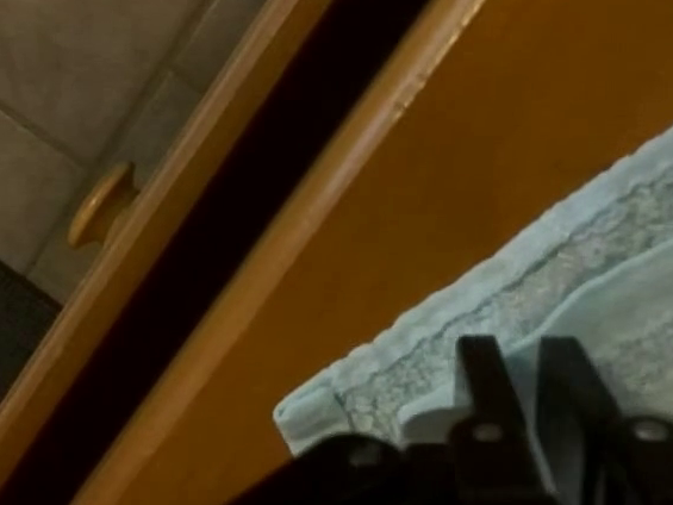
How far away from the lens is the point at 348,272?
0.190m

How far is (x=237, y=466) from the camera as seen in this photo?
0.662 ft

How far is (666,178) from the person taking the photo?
0.178m

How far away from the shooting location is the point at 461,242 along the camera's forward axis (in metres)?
0.187

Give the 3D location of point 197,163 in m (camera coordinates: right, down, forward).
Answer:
(-0.046, -0.030, 0.296)

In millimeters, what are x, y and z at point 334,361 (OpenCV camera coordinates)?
(0, 24, 195)

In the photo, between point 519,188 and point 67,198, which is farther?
point 67,198

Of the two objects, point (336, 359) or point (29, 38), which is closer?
point (336, 359)

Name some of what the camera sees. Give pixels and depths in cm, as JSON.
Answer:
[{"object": "brown wooden counter", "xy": [610, 56], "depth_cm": 17.7}]

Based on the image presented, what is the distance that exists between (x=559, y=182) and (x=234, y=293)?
76mm

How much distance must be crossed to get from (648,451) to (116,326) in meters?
0.226

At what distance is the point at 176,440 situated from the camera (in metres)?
0.201

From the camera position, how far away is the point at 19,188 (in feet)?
3.650

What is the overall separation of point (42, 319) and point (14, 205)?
15.9 cm

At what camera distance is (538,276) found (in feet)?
0.603

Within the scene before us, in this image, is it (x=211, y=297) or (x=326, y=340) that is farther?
(x=211, y=297)

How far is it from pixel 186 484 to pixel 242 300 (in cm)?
4.6

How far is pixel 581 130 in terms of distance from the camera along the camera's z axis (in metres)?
0.181
